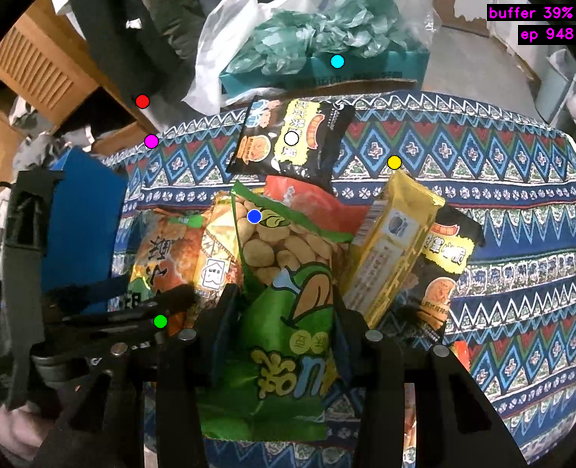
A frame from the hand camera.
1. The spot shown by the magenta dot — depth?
About 282 millimetres.
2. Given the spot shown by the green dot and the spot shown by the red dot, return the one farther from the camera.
The spot shown by the red dot.
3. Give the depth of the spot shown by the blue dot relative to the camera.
About 113 millimetres.
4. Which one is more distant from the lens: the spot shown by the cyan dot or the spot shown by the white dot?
The spot shown by the cyan dot.
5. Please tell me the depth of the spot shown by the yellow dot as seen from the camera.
About 192 millimetres.
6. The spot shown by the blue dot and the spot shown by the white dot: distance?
About 109 millimetres.
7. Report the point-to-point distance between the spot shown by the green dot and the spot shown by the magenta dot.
About 288 millimetres.
